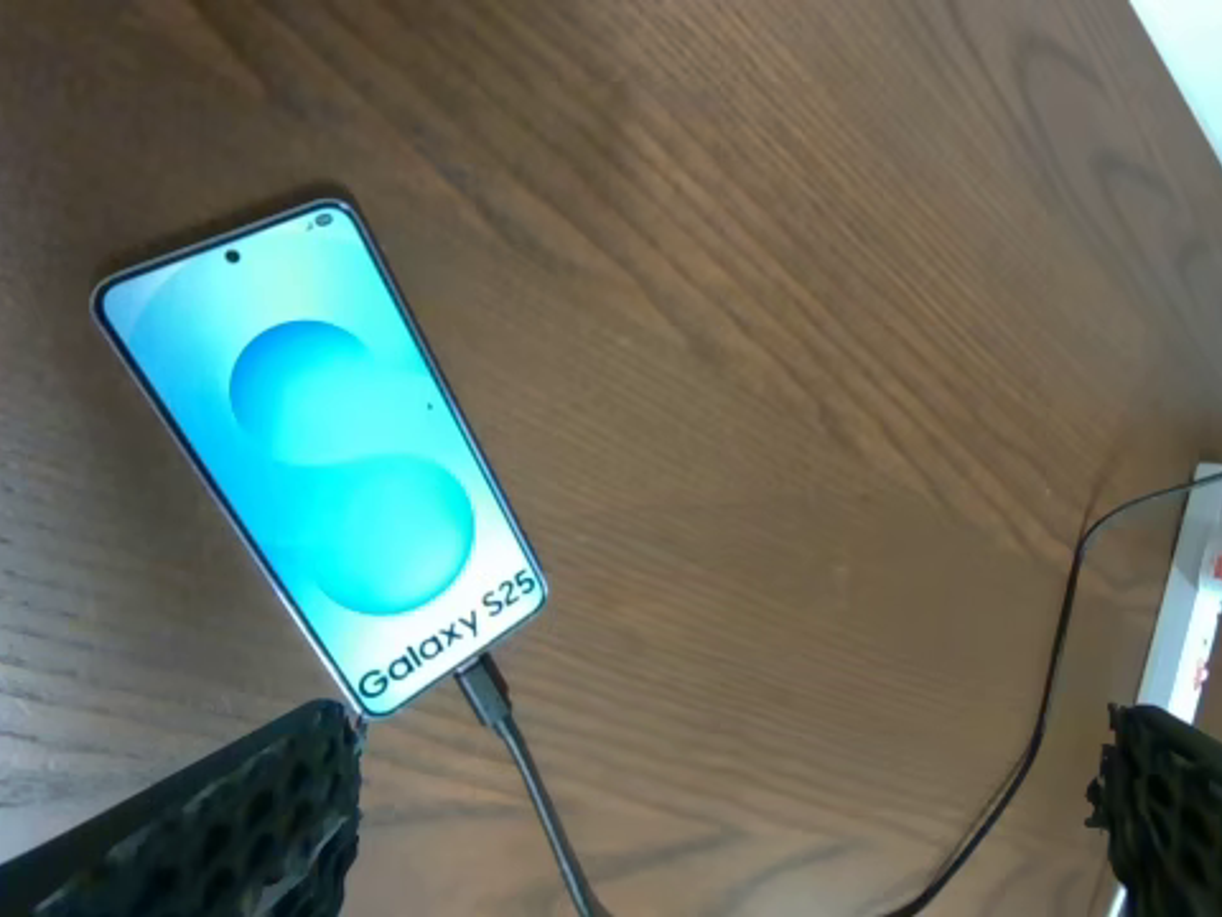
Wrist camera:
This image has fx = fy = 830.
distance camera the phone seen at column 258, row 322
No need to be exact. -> 0.22 m
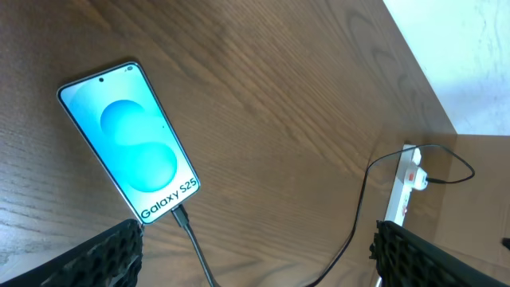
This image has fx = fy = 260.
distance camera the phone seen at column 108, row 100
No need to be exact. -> 0.22 m
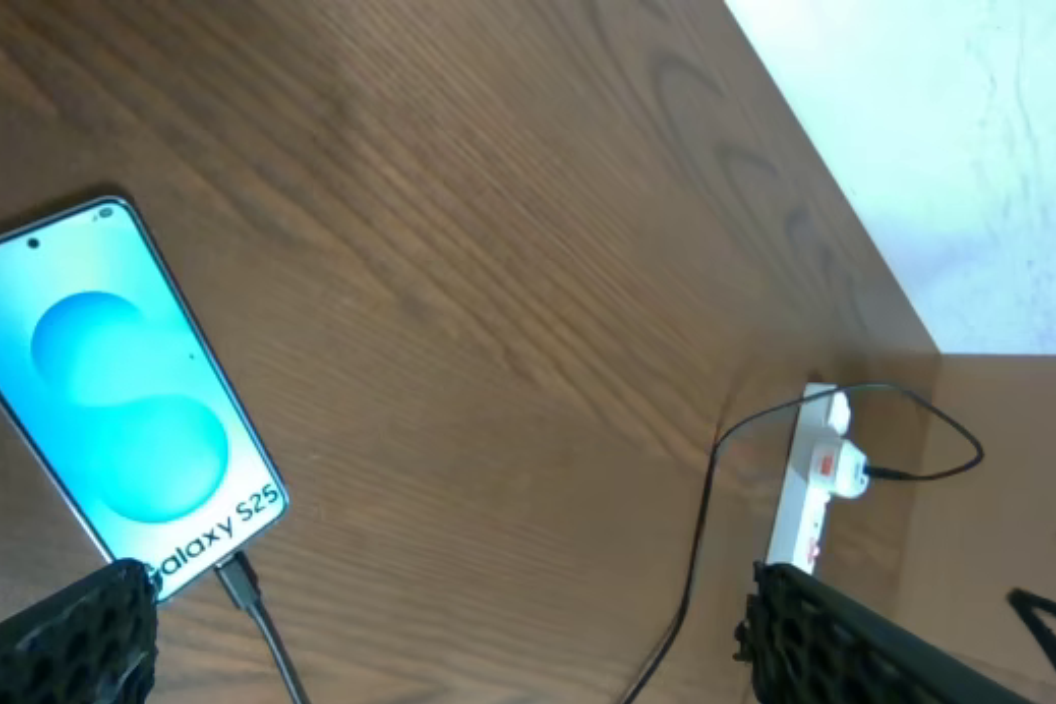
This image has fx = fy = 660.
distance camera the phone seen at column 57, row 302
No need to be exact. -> 0.23 m
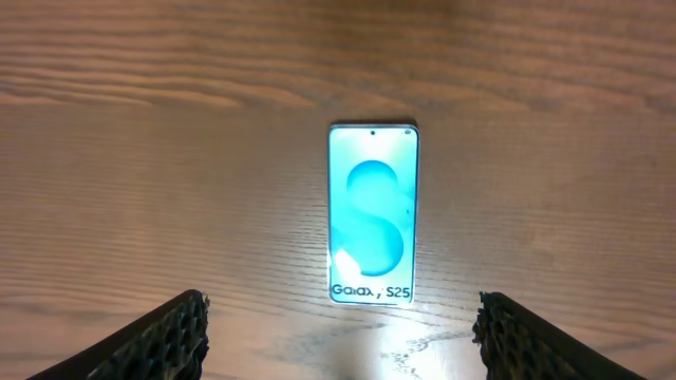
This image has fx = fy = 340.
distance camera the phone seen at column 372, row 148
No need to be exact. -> 0.26 m
